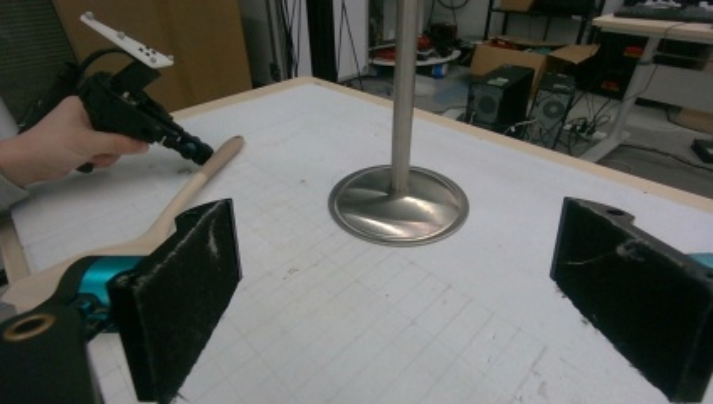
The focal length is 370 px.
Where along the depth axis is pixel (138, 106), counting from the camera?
about 40.5cm
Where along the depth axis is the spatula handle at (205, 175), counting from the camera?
about 42.8cm
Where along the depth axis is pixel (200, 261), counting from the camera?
about 7.4cm
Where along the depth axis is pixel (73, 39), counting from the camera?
about 160.8cm
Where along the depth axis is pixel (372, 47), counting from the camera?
about 292.2cm
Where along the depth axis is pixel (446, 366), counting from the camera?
about 23.6cm
